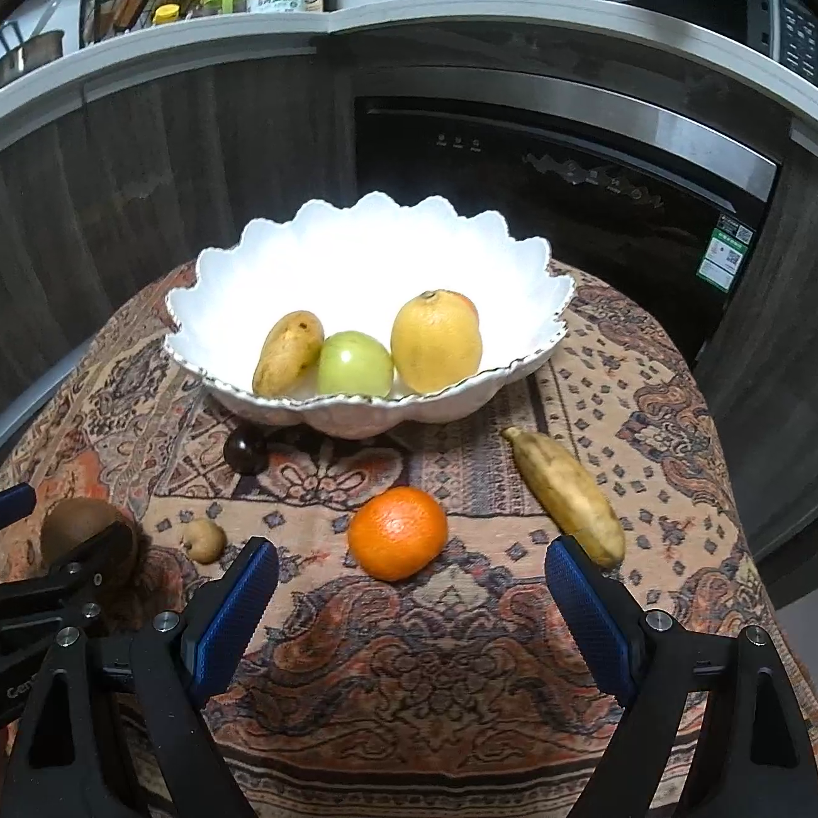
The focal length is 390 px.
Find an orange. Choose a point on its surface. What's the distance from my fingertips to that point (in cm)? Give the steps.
Where the fingertips would meet: at (413, 540), depth ≈ 12.9 cm
Orange: at (398, 532), depth ≈ 15.5 cm
Ahead = object depth − fingertip depth = 15.5 − 12.9 = 2.6 cm
Right of the fingertips ≈ -0.6 cm
Down from the fingertips ≈ 0.4 cm
Distance = √(ahead² + right² + down²) = √(2.6² + (-0.6)² + 0.4²) = 2.7 cm
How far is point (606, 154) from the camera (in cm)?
31.3
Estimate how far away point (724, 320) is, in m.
0.335
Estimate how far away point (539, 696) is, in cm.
14.0
